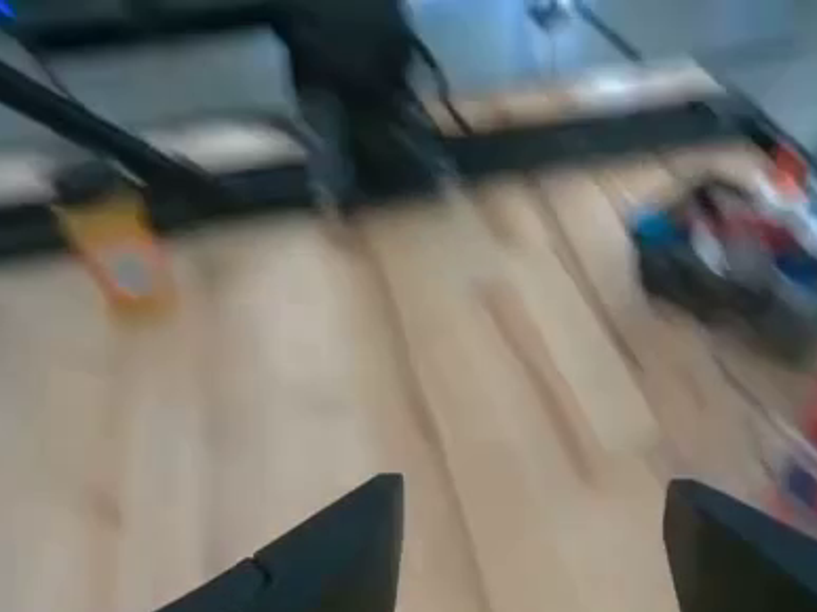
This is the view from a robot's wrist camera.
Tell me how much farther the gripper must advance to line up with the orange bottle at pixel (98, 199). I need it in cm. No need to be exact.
35

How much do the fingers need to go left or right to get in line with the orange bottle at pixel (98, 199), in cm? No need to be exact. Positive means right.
-26

